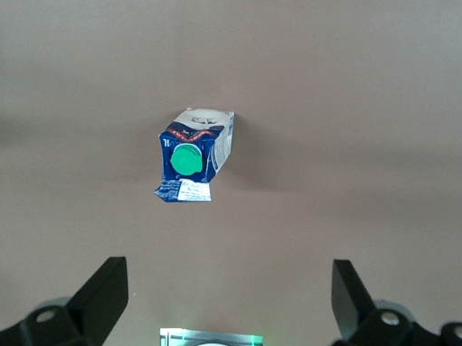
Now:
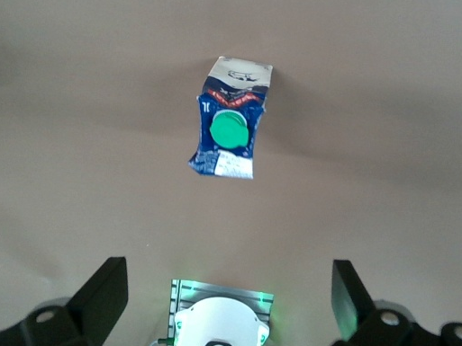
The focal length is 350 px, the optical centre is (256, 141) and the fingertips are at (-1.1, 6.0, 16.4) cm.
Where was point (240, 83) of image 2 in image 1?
[202, 125]
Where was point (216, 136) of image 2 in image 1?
[176, 166]
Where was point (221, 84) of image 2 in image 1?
[183, 126]
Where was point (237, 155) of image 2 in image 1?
[195, 181]
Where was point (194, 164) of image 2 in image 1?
[160, 192]
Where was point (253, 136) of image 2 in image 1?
[207, 163]
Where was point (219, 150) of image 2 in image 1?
[180, 179]
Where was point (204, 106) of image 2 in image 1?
[165, 142]
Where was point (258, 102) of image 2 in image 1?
[210, 136]
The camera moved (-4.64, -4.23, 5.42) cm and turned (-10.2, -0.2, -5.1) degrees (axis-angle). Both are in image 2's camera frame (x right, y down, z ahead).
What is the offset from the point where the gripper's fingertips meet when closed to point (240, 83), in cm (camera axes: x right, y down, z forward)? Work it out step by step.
Match in image 1: (202, 125)
Lens distortion: small
With the camera's turn undone = (202, 125) rotated by (10.2, 0.2, 5.1) degrees = (206, 57)
Disparity in x = 206 - 240 = -34 px
Pixels from centre = 206 - 256 = -50 px
Depth = (focal length * move right - pixels from centre * move ahead) / disparity = (350 * (-4.64) - (-50) * 5.42) / (-34) = (-1624 - (-271)) / (-34) = -1353 / (-34) = 39.8 cm
Right of the camera: about -1.7 cm
Down from the camera: about -6.7 cm
Offset = (right, down, depth) - fingertips = (-1.7, -6.7, 39.8) - (-1.1, 6.0, 16.4) = (-0.6, -12.7, 23.4) cm
Between the fingers? no
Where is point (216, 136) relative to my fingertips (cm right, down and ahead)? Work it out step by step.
Match in image 1: (176, 166)
Lens distortion: small
With the camera's turn undone = (176, 166) rotated by (10.2, 0.2, 5.1) degrees = (178, 96)
Disparity in y = 96 - 136 = -40 px
Pixels from centre = 96 - 141 = -45 px
Depth = (focal length * move down - pixels from centre * move ahead) / disparity = (350 * (-4.23) - (-45) * 5.42) / (-40) = (-1480.5 - (-243.9)) / (-40) = -1236.6 / (-40) = 30.9 cm
Right of the camera = (x - centre x) * depth / focal length = (216 - 256) * 30.9 / 350 = -3.5 cm
Down from the camera = (y - centre y) * depth / focal length = (136 - 141) * 30.9 / 350 = -0.4 cm
Offset = (right, down, depth) - fingertips = (-3.5, -0.4, 30.9) - (-1.1, 6.0, 16.4) = (-2.4, -6.4, 14.5) cm
Between the fingers? no
